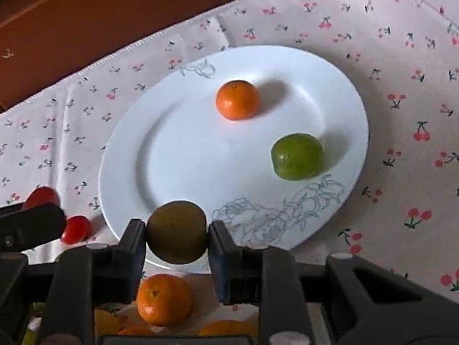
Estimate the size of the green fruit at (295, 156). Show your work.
True size: about 3.2 cm
Edge pixels: (272, 160), (323, 152)
Size in the image = sqrt((323 - 272)^2 + (160 - 152)^2) = 52 px
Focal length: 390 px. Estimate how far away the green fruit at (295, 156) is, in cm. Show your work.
Depth = focal length * true size / size in the image = 390 * 3.2 / 52 = 24.0 cm
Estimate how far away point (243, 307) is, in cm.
20.3
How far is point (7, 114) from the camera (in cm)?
46.6
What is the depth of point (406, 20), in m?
0.263
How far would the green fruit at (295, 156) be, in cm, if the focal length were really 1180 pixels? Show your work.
Depth = focal length * true size / size in the image = 1180 * 3.2 / 52 = 72.6 cm
